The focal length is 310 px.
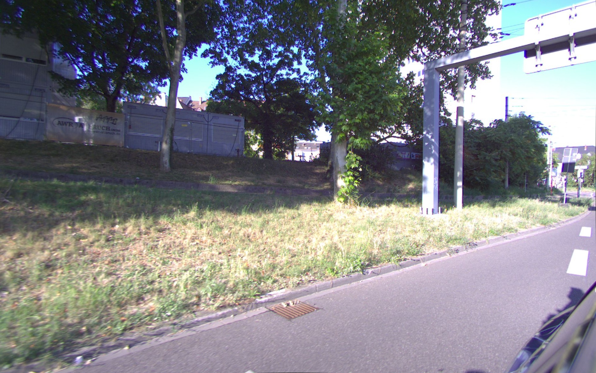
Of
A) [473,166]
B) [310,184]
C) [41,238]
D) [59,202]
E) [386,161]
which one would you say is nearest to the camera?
[41,238]

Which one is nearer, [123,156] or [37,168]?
[37,168]

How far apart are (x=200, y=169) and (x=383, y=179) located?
13899mm

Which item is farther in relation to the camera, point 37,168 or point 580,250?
point 37,168

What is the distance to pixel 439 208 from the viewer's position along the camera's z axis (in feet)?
42.2

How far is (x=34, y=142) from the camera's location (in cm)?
1457

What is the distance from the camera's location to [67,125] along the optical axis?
15.8 m

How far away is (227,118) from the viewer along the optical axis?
20682 mm

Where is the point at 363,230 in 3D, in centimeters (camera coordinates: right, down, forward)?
(176, 114, 775)

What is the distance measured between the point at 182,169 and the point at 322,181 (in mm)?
8512

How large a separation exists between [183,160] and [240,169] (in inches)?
126

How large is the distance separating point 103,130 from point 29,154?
3820 millimetres

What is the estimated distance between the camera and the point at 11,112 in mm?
15549

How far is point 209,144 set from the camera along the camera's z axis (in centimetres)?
2018

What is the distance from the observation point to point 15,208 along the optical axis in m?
6.44

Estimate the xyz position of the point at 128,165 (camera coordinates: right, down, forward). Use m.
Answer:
(-8.03, -0.80, 15.00)

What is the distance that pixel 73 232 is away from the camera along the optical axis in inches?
239

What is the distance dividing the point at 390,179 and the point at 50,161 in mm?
21080

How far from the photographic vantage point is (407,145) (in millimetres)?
30324

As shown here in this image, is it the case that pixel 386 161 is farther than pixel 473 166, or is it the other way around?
pixel 473 166

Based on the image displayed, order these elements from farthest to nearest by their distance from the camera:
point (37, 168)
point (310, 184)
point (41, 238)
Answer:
point (310, 184), point (37, 168), point (41, 238)

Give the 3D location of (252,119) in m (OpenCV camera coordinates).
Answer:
(-3.33, -4.86, 24.50)

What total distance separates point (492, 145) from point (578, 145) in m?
9.97
